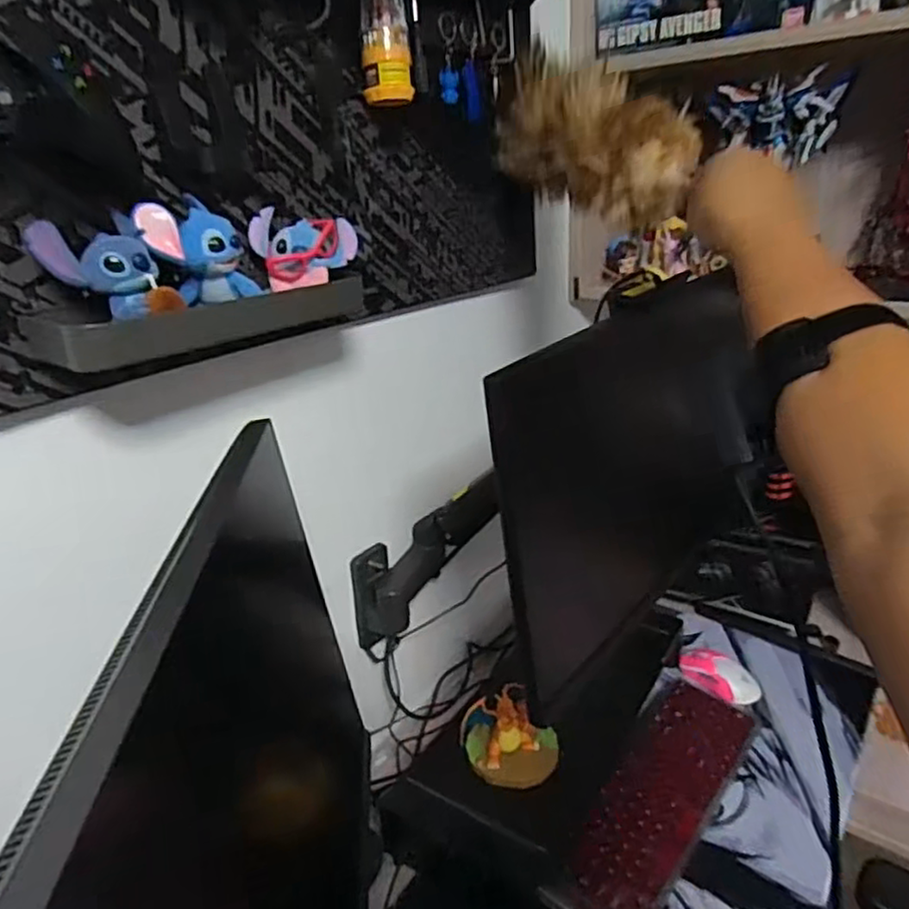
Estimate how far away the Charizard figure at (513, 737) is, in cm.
80.6
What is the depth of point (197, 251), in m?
0.491
